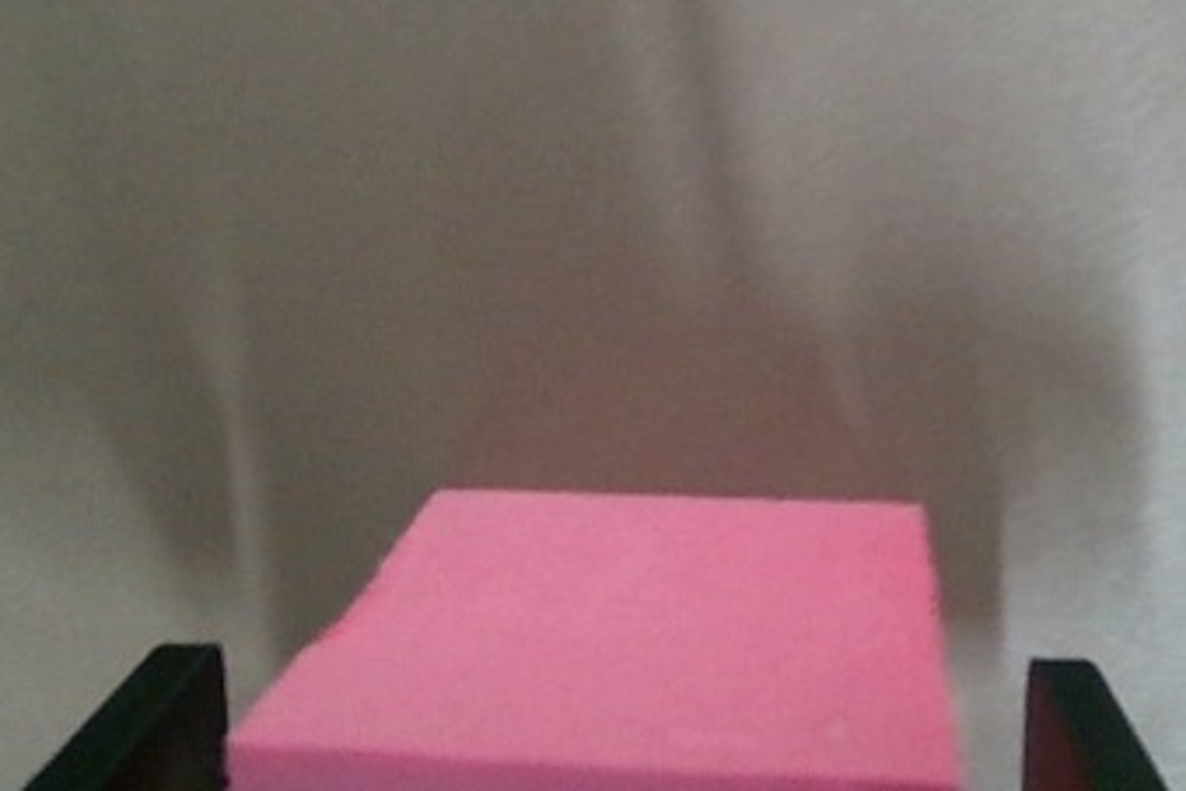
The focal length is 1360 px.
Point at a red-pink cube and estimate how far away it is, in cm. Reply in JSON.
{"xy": [599, 757], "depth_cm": 10.8}
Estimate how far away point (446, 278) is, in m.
0.16
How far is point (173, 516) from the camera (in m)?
0.17
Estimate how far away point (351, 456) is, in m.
0.17
